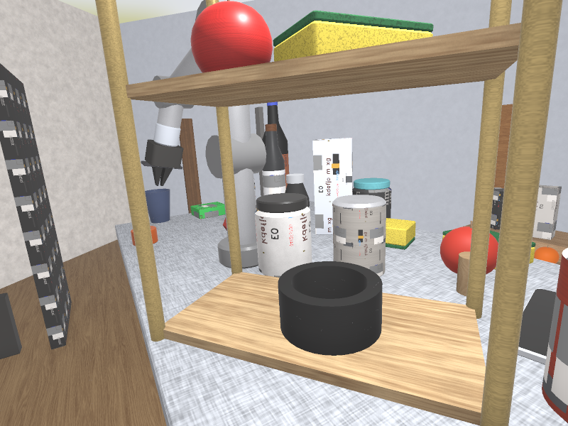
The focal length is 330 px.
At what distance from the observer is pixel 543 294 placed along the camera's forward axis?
1.253ft

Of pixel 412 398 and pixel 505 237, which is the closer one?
pixel 505 237

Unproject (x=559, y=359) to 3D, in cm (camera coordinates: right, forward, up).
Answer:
(18.7, 22.3, -9.9)

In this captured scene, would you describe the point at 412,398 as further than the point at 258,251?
No

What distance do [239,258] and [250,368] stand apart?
198 mm

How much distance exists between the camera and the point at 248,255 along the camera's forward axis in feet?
1.694

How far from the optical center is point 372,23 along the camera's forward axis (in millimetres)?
242

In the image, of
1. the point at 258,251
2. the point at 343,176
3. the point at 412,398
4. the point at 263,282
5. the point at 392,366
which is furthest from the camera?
the point at 343,176

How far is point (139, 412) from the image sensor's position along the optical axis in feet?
4.611

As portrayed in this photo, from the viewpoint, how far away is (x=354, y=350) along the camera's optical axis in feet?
0.964

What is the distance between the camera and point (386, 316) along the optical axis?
13.77 inches

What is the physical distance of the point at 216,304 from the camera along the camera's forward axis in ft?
1.294

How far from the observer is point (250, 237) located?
0.532 m

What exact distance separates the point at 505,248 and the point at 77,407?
183.7cm

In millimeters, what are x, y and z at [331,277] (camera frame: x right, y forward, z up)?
(53, 371, -73)

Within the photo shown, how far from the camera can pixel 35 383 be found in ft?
5.291

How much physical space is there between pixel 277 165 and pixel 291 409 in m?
0.649

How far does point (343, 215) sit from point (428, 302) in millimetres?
147

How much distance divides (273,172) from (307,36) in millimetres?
610

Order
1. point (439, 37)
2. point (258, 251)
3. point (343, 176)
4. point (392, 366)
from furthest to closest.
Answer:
point (343, 176), point (258, 251), point (392, 366), point (439, 37)

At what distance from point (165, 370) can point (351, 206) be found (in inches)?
11.12

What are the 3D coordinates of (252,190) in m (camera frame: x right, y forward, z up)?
(-0.050, 0.524, 0.036)

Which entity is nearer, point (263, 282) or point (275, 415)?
point (275, 415)
